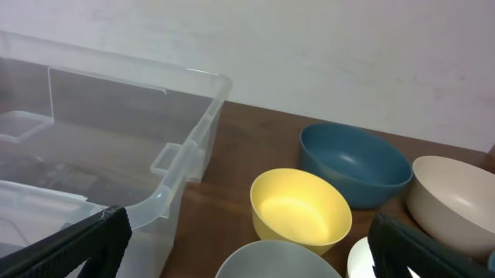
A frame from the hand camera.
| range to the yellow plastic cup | 339 millimetres |
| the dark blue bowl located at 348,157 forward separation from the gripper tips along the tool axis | 324 millimetres |
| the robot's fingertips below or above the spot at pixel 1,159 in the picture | below |
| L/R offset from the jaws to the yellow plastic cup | 76 millimetres to the right |
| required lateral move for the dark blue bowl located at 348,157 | right |
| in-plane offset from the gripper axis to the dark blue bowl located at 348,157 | 183 millimetres to the right and 146 millimetres down |
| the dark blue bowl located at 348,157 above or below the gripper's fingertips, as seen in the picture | above |
